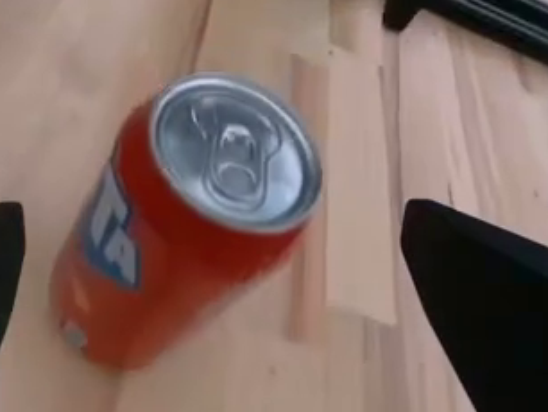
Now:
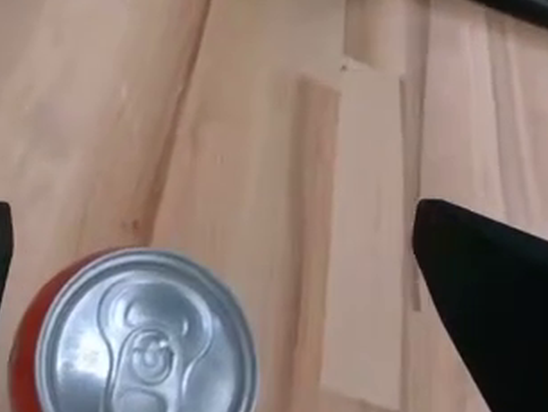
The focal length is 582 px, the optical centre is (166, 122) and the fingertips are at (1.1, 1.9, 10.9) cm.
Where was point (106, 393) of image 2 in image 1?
[206, 163]
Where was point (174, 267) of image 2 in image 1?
[245, 92]
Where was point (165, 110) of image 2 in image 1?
[180, 66]
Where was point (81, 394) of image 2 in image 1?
[187, 161]
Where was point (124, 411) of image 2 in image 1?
[221, 178]
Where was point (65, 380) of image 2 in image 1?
[175, 147]
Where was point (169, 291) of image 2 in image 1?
[243, 106]
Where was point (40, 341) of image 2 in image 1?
[149, 135]
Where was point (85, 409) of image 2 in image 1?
[191, 171]
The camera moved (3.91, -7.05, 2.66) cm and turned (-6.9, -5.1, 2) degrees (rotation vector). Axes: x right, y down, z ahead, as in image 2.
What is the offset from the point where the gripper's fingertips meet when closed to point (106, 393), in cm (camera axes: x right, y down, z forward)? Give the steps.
In image 1: (206, 163)
Lens distortion: small
With the camera's turn undone = (206, 163) rotated by (6.9, 5.1, -2) degrees = (259, 90)
Parallax in y = 90 - 393 = -303 px
Pixels from centre = 90 - 122 = -32 px
Depth = (focal length * move down - pixels from centre * move ahead) / parallax = (582 * (-7.05) - (-32) * 2.66) / (-303) = (-4103.1 - (-85.12)) / (-303) = -4017.98 / (-303) = 13.3 cm
Right of the camera = (x - centre x) * depth / focal length = (106 - 166) * 13.3 / 582 = -1.4 cm
Down from the camera = (y - centre y) * depth / focal length = (393 - 122) * 13.3 / 582 = 6.2 cm
Offset = (right, down, depth) - fingertips = (-1.4, 6.2, 13.3) - (1.1, 1.9, 10.9) = (-2.5, 4.3, 2.4) cm
Between the fingers? no
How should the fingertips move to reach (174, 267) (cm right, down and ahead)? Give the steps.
In image 1: (245, 92)
Lens distortion: small
With the camera's turn undone = (245, 92) rotated by (6.9, 5.1, -2) degrees = (298, 16)
Parallax in y = 16 - 267 = -251 px
Pixels from centre = 16 - 122 = -106 px
Depth = (focal length * move down - pixels from centre * move ahead) / parallax = (582 * (-7.05) - (-106) * 2.66) / (-251) = (-4103.1 - (-281.96)) / (-251) = -3821.14 / (-251) = 15.2 cm
Right of the camera = (x - centre x) * depth / focal length = (174 - 166) * 15.2 / 582 = 0.2 cm
Down from the camera = (y - centre y) * depth / focal length = (267 - 122) * 15.2 / 582 = 3.8 cm
Offset = (right, down, depth) - fingertips = (0.2, 3.8, 15.2) - (1.1, 1.9, 10.9) = (-0.9, 1.9, 4.3) cm
Between the fingers? no
